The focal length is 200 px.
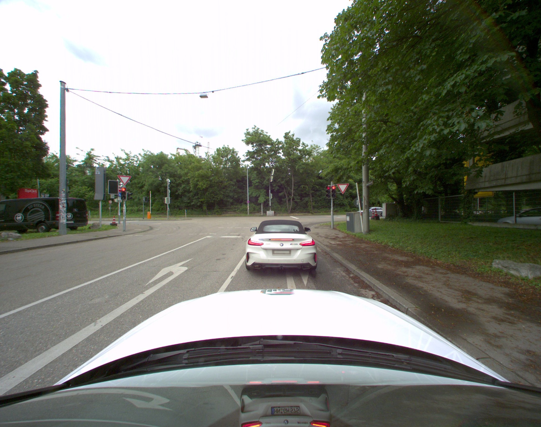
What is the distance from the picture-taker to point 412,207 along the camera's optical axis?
19.4 m

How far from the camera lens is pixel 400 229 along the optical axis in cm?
1143

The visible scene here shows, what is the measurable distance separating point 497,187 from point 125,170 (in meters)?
57.4

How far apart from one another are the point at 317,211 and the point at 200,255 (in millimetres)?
35654

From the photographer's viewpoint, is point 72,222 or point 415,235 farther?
point 72,222

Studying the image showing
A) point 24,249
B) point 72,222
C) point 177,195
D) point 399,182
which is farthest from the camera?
point 177,195

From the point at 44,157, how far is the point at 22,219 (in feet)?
29.6

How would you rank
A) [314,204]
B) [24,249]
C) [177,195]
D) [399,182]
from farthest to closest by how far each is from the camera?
[177,195]
[314,204]
[399,182]
[24,249]

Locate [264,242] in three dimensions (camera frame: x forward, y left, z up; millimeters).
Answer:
(4771, 222, -701)

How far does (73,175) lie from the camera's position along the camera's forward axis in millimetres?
43461

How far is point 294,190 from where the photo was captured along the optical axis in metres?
41.4

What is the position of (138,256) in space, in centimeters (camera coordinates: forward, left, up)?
(691, 465, -150)

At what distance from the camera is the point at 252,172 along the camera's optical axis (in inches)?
1605

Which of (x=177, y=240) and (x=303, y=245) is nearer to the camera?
(x=303, y=245)

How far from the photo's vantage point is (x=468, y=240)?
7207mm

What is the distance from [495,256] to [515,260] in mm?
400

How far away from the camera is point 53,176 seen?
65.9 ft

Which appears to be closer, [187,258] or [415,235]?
[187,258]

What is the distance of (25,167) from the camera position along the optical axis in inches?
671

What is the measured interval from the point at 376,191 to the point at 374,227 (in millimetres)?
3116

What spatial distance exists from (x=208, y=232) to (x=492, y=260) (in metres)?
13.4

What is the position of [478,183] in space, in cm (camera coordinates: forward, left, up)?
(1183, -1191, 168)

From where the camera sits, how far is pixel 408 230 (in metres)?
10.8
